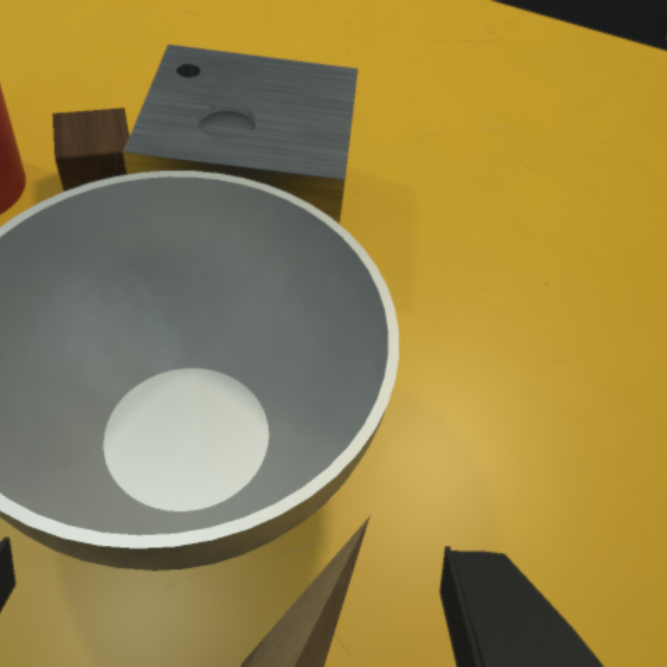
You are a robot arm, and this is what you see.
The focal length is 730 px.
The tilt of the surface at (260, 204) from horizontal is 88 degrees.
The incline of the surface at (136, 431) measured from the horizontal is 0 degrees.
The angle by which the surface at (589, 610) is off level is 0 degrees.
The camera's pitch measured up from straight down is 38 degrees.
